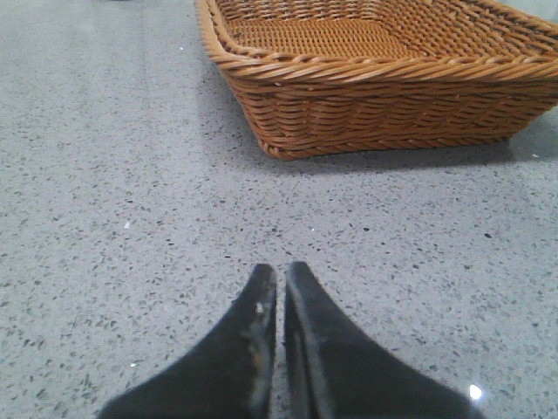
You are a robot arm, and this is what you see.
If I drew a straight line from the spot at (419, 351) to the spot at (370, 99), how long would it be (centimetres)?
roughly 12.2 cm

What's the range from the camera to the spot at (455, 118) (centimetres)?
roughly 24.9 cm

How far off is the spot at (419, 351) from whoever took this picture (centimetres)?
roughly 15.6 cm

